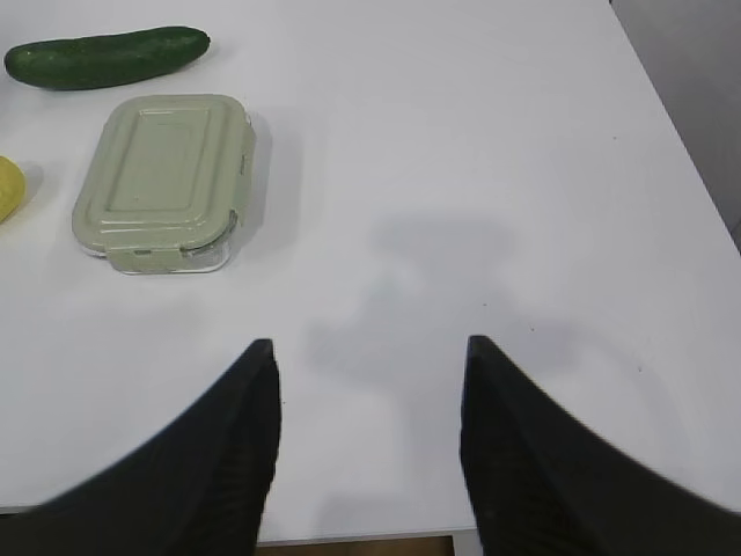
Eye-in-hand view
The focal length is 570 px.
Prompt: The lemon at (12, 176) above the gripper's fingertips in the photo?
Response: yes

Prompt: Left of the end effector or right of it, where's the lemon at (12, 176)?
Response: left

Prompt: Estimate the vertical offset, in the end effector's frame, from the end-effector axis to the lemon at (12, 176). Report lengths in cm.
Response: down 4.7 centimetres

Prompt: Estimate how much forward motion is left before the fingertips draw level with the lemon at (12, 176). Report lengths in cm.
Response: 31.4 centimetres

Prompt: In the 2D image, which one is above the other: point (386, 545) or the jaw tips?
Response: the jaw tips

